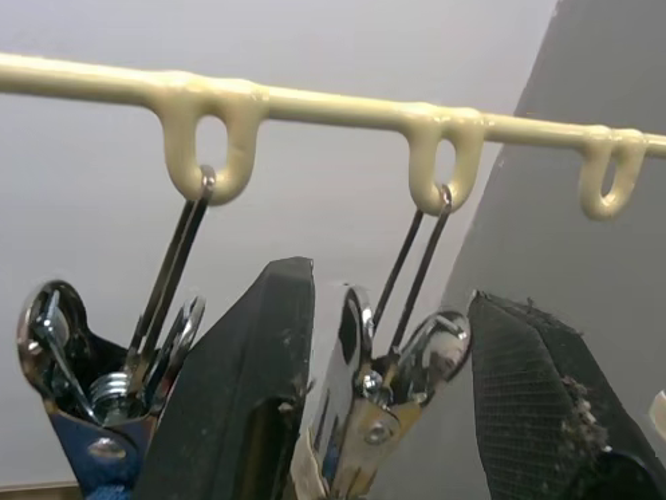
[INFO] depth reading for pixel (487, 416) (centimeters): 8.6
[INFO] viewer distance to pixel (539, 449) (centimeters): 7.0
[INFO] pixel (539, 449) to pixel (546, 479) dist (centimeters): 0.4
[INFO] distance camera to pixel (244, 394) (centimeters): 6.4
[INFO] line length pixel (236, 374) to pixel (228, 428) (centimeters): 0.8
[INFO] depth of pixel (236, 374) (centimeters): 6.7
